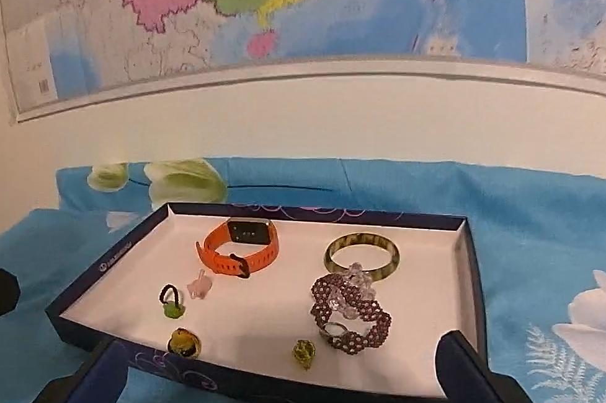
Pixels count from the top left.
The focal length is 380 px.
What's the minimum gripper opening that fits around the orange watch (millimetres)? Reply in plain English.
I'd estimate 69 millimeters.
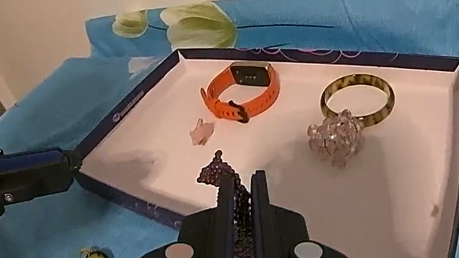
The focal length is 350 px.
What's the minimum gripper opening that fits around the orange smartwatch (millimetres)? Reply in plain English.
I'd estimate 68 millimeters.
